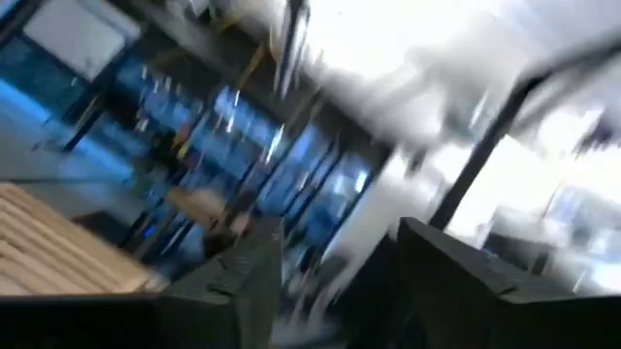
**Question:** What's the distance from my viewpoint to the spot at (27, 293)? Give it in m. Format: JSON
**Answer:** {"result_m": 0.30}

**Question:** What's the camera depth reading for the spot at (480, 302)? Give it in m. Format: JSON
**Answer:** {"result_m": 0.06}

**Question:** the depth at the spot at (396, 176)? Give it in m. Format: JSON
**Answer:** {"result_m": 3.38}

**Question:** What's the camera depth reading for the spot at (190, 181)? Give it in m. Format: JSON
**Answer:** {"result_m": 3.69}

